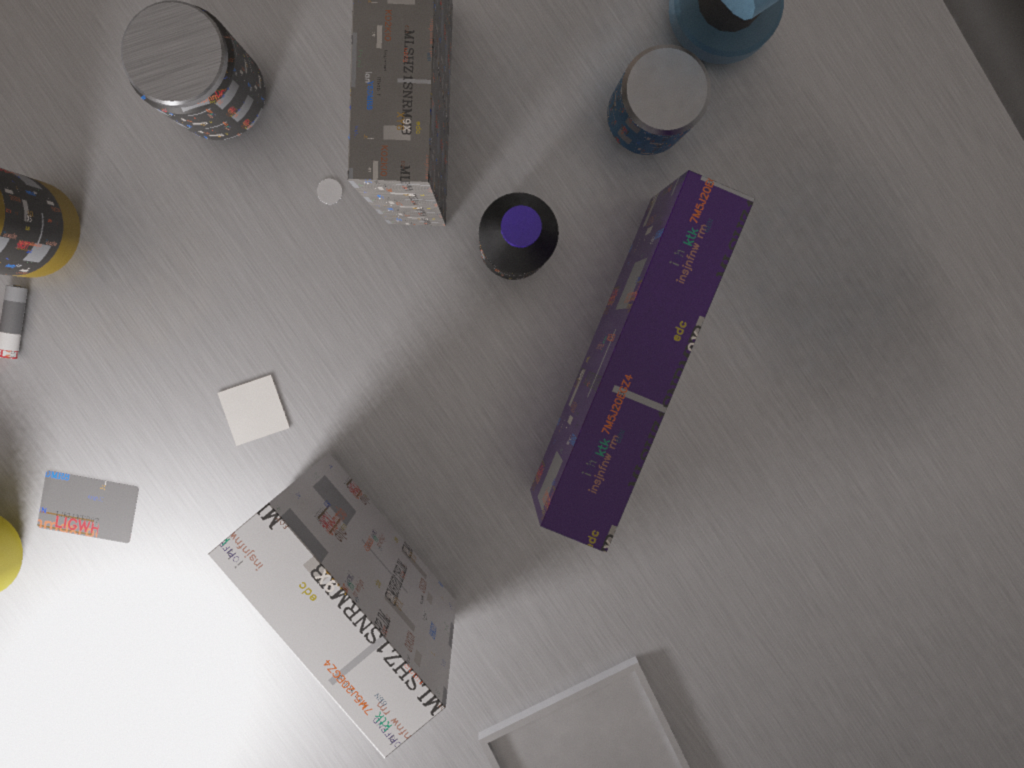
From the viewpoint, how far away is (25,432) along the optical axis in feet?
3.255

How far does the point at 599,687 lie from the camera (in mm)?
1000

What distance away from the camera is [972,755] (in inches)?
40.62

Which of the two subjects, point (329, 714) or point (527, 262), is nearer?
point (527, 262)

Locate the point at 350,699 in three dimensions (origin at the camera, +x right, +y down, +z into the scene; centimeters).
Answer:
(-10.9, 21.2, 72.7)

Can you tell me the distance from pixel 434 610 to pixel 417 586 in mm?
26

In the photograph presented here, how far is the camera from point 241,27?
3.207 ft

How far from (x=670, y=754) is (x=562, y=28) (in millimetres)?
682

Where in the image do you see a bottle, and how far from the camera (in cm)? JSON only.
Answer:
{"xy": [517, 235], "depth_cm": 80.2}

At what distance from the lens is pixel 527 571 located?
101.1cm

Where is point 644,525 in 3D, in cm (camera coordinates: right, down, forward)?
(12.4, 13.2, 101.2)

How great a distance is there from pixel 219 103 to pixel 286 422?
0.955ft

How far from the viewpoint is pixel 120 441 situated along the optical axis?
0.995 metres

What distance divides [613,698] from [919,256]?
1.646ft

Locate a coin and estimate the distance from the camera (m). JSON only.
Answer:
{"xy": [329, 191], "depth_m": 0.985}

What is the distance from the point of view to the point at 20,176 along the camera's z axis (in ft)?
2.960

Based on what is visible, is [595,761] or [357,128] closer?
[357,128]

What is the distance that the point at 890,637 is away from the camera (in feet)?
3.358

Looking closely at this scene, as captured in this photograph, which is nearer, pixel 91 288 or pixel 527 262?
pixel 527 262
